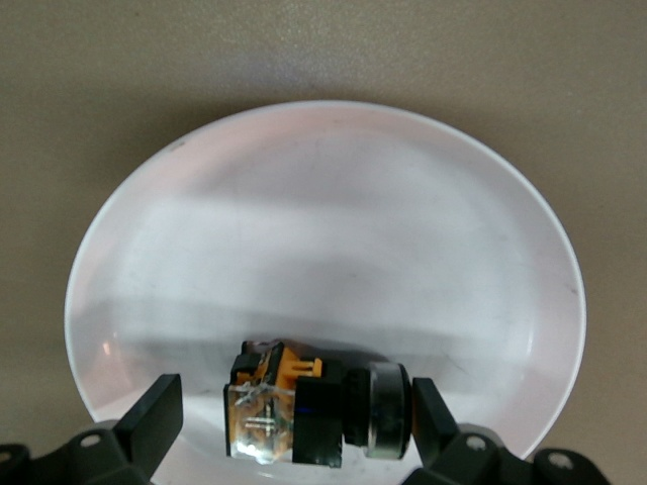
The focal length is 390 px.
Prompt: How much is the distance from the spot at pixel <270, 57> to the spot at pixel <577, 63>? Report lengths in centimeters. Number only.
Response: 9.9

Prompt: pink plate visible? Yes or no?
Response: Yes

Prompt: At which pixel can you see the orange switch, and how far away, in centimeters?
Response: <317, 413>, 13.5 cm

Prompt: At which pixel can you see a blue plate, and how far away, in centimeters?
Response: Blue plate not visible

